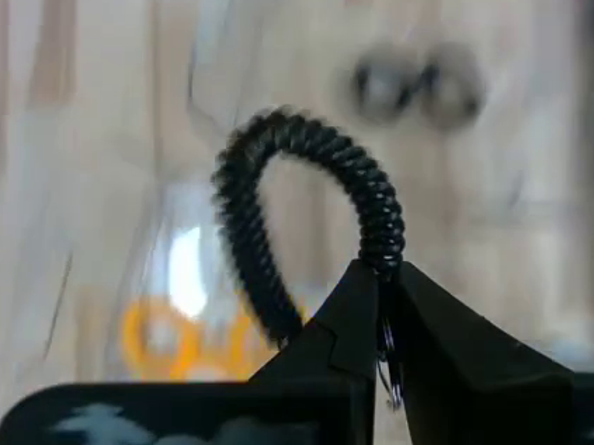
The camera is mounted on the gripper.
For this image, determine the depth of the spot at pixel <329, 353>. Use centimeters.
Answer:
6.4 cm.
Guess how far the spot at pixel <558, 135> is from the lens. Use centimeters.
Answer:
Looks like 33.6 cm.
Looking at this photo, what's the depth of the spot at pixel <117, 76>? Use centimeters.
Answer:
32.9 cm, roughly.
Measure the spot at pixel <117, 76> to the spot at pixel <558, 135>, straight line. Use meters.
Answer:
Close to 0.331 m.
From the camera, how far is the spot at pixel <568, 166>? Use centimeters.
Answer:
I'd estimate 33.5 cm.
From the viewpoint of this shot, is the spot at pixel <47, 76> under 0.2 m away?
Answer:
no
